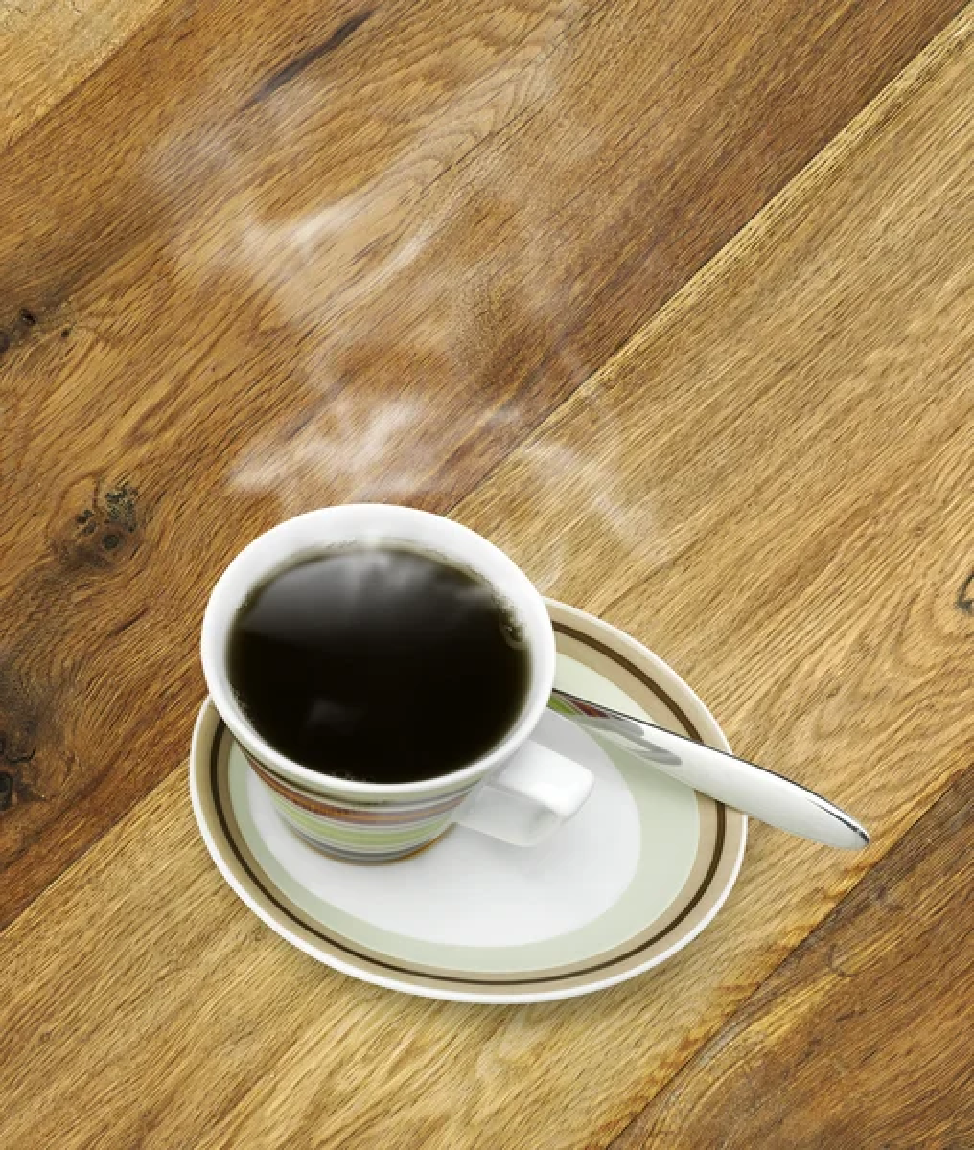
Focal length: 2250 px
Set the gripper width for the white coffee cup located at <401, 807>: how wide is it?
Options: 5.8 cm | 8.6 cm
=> 8.6 cm
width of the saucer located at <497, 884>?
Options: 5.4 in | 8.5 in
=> 5.4 in
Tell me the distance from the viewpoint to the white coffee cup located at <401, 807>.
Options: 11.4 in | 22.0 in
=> 22.0 in
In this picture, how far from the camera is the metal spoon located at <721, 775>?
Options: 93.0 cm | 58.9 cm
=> 58.9 cm
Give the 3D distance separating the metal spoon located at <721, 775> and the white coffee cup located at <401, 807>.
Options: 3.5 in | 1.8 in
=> 3.5 in
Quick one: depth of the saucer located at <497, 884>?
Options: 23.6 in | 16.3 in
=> 23.6 in
